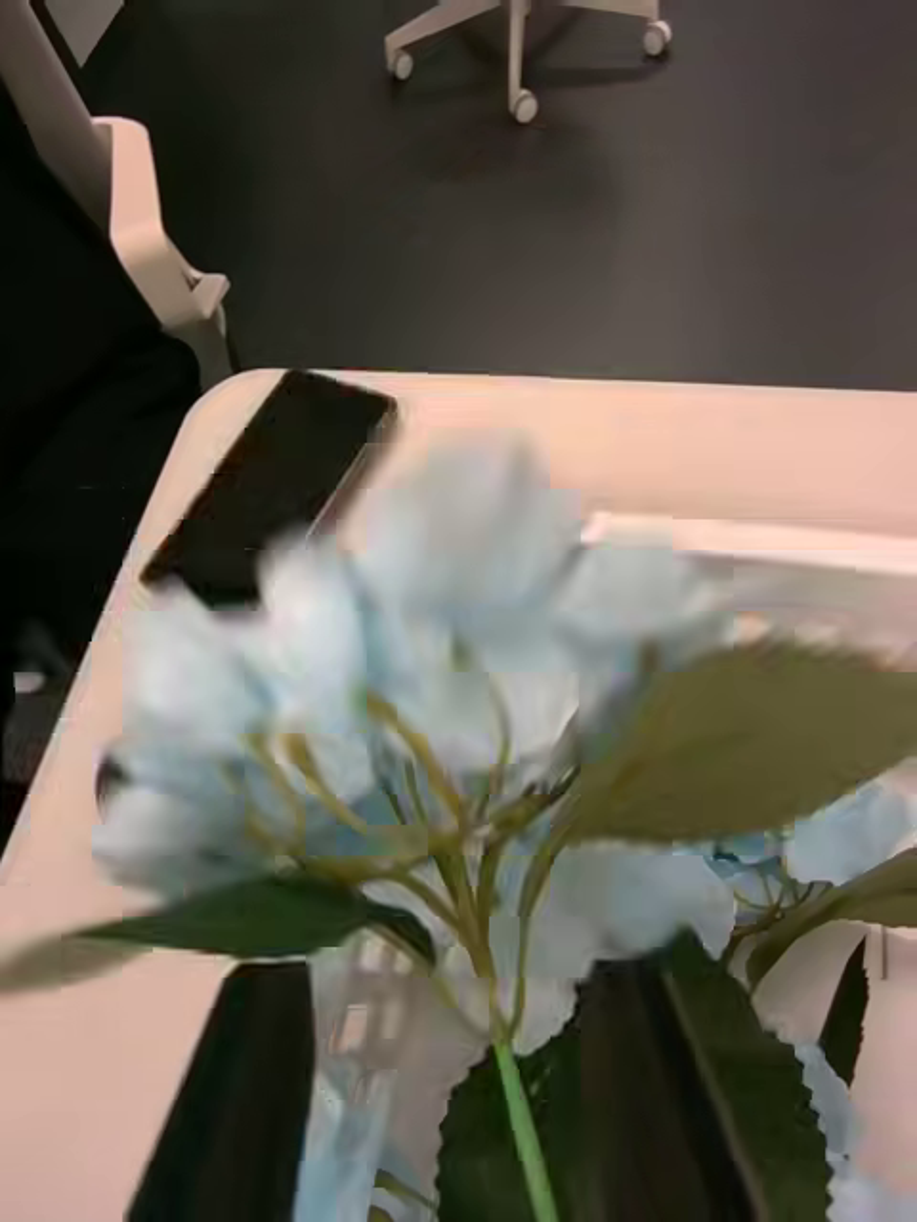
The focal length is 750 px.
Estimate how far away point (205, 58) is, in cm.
209.8
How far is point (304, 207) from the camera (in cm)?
172.7
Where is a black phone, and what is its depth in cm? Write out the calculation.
Position in the image: (268, 480)
Opposite edges: (200, 596), (350, 387)
Apparent span = √((350 - 200)² + (596 - 387)²) = 257 px
True span ≈ 15.5 cm
Depth = focal length × true span / apparent span = 750 × 15.5 / 257 = 45.2 cm
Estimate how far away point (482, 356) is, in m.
1.438
